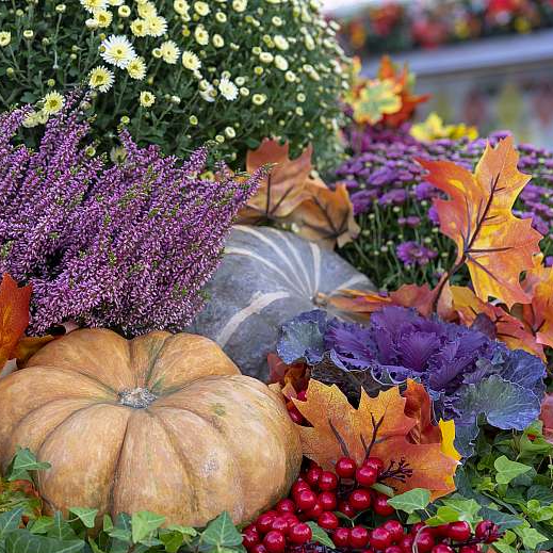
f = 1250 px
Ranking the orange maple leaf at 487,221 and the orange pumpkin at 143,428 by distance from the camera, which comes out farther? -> orange maple leaf
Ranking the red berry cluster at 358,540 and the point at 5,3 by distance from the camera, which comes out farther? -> point at 5,3
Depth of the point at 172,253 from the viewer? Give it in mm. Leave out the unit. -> 1117
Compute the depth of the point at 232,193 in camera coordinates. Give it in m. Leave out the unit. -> 1.116
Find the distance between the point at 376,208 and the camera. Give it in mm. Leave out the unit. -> 1360
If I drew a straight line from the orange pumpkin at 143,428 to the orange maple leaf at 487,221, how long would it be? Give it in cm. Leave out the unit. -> 40.2
